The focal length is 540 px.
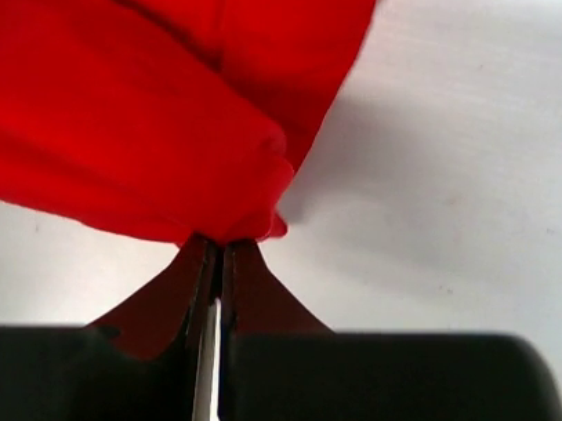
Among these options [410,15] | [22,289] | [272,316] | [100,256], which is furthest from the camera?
[22,289]

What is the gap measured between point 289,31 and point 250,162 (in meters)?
0.138

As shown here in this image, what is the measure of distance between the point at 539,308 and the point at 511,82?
0.392ft

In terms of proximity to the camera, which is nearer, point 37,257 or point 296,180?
point 296,180

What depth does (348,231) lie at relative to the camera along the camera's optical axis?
0.973ft

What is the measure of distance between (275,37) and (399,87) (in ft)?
0.207

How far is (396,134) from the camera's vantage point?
26.6 cm

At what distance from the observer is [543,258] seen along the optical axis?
10.78 inches

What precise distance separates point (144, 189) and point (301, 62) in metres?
0.142

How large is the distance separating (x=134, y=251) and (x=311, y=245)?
0.118 metres

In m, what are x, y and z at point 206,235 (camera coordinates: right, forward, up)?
(-0.018, 0.127, -0.006)

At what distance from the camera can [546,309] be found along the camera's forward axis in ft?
0.937

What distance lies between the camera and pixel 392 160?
0.272 metres

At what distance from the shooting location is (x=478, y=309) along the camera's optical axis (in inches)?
11.67

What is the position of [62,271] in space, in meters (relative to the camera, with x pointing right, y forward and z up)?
(-0.153, 0.372, -0.042)

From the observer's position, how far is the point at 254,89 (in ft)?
0.864

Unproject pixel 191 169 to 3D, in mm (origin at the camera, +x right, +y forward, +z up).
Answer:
(-22, 130, 10)

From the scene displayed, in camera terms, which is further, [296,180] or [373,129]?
[296,180]

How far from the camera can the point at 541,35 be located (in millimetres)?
230

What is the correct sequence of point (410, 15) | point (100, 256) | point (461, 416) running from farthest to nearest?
point (100, 256), point (410, 15), point (461, 416)

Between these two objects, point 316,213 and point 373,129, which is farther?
point 316,213

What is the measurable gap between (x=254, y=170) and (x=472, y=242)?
0.184 metres

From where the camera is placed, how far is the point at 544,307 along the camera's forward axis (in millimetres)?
285
